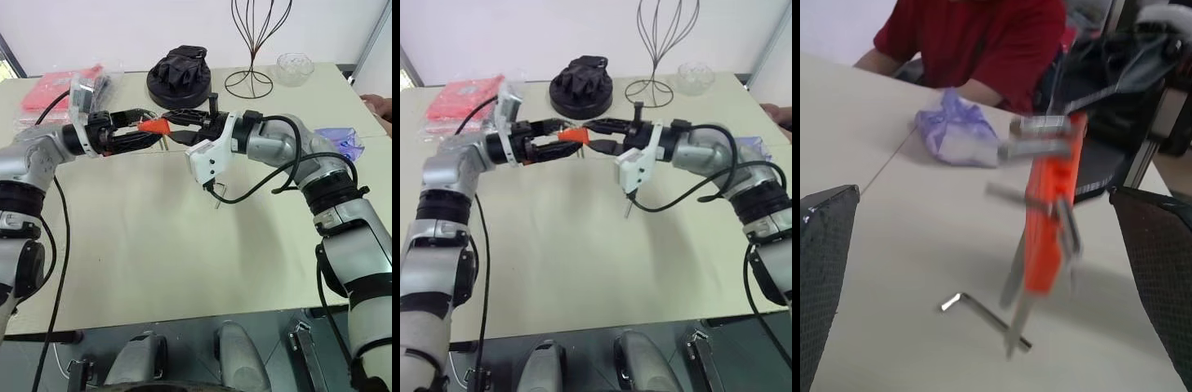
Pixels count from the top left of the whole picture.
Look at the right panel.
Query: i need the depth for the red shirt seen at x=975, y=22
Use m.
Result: That's 0.851 m.
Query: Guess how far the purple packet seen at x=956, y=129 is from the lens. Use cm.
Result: 44.7 cm, roughly.
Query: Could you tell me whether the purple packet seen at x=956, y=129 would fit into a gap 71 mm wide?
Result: No.
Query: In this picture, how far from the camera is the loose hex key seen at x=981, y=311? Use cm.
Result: It's roughly 27.9 cm from the lens.
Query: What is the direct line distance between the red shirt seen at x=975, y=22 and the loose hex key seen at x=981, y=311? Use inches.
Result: 28.7 in or so.
